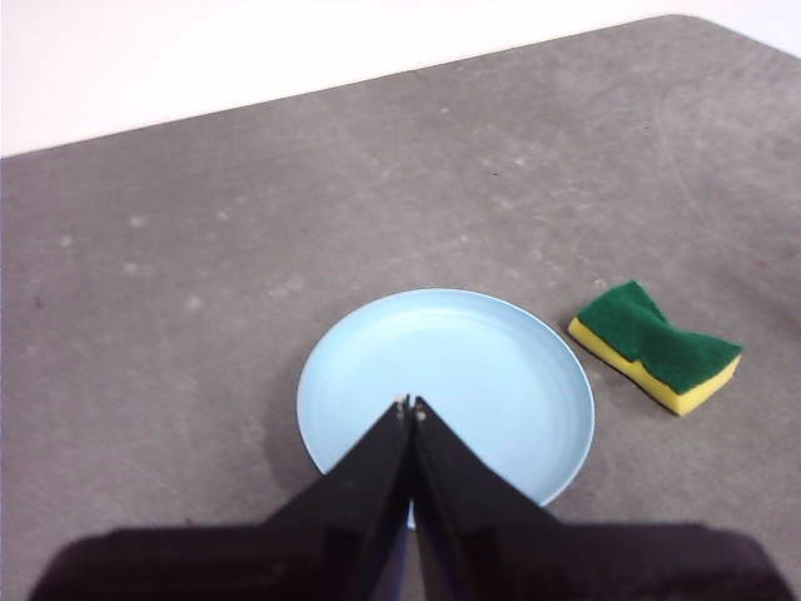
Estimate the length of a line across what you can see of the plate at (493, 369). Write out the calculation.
Real span ≈ 20.5 cm
Edges: (303, 368), (594, 410)
Apparent span = √((594 − 303)² + (410 − 368)²) = 294 px
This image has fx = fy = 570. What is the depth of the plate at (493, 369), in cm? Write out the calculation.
Distance = focal length × real span / apparent span = 570 × 20.5 / 294 = 39.7 cm
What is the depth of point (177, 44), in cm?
67.8
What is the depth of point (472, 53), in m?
0.90
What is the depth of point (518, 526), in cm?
5.7
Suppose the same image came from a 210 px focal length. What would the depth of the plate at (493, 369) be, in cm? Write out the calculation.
Distance = focal length × real span / apparent span = 210 × 20.5 / 294 = 14.6 cm
